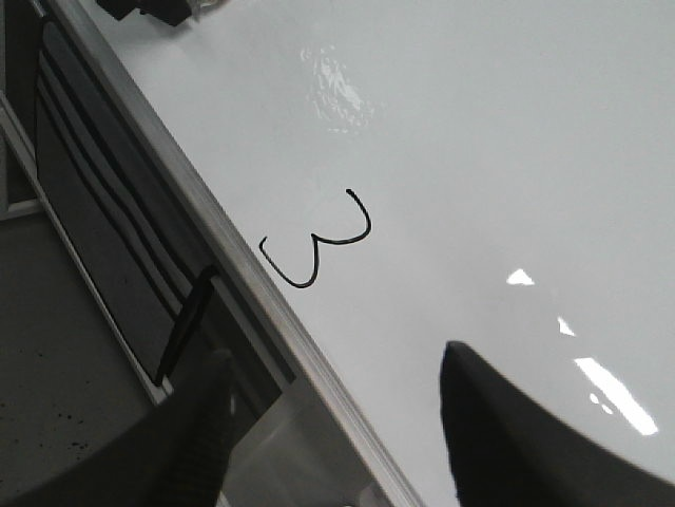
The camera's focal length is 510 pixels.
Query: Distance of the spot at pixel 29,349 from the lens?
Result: The distance from the camera to the spot at pixel 29,349 is 1075 mm.
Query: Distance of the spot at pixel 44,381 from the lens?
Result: The distance from the camera to the spot at pixel 44,381 is 1052 mm.
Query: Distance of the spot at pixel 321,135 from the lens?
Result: The distance from the camera to the spot at pixel 321,135 is 389 mm.
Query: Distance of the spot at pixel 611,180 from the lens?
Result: The distance from the camera to the spot at pixel 611,180 is 312 mm.
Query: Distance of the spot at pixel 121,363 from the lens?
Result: The distance from the camera to the spot at pixel 121,363 is 1133 mm.
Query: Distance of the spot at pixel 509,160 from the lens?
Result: The distance from the camera to the spot at pixel 509,160 is 336 mm.
